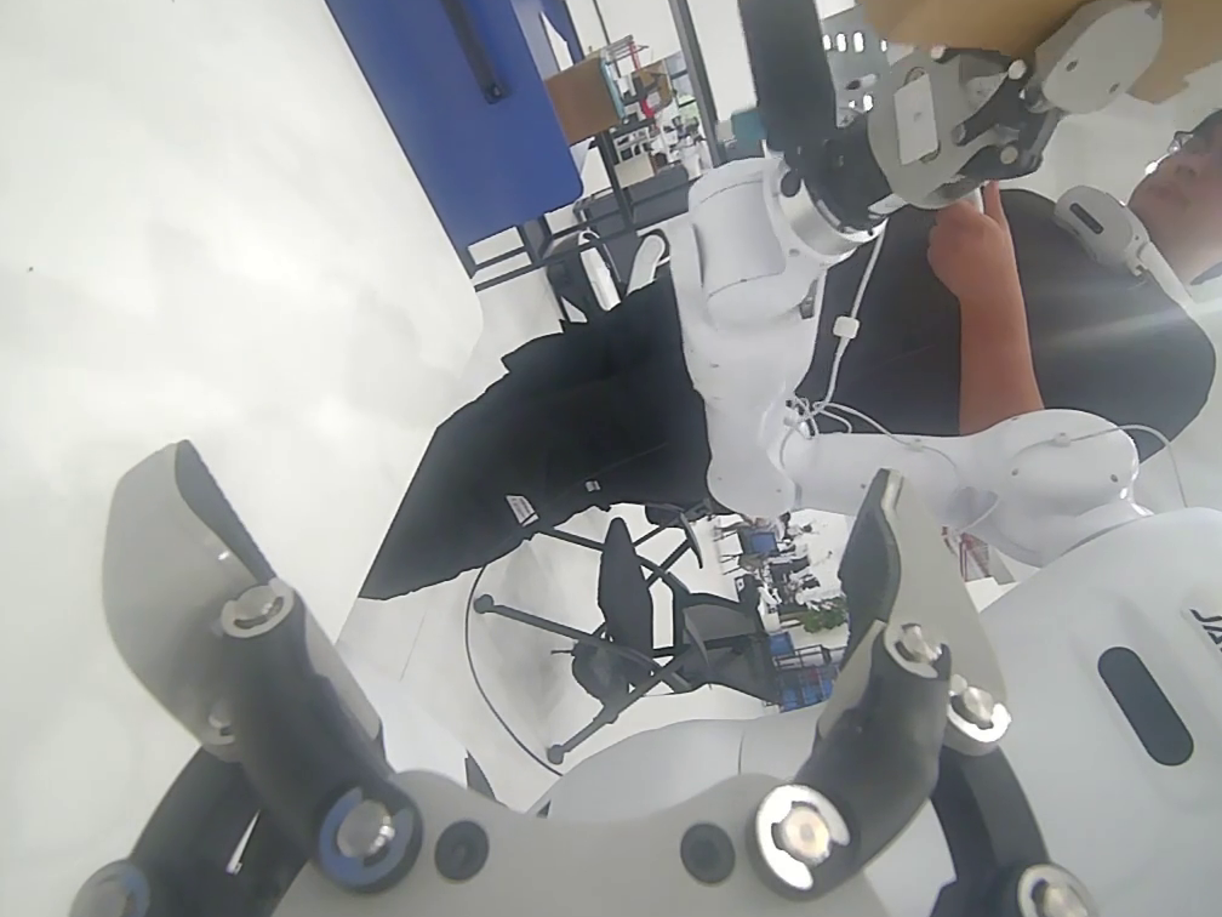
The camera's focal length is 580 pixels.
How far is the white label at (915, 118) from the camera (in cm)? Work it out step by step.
Physical size ≈ 4.0 cm
Endpoints: (911, 82), (920, 158)
Size in pixels = √((920 - 911)² + (158 - 82)²) = 77 px
Depth = focal length · physical size / size in pixels = 580 · 4.0 / 77 = 30.1 cm
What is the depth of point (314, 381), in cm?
38.0
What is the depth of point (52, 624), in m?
0.202
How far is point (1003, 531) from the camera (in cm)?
52.2
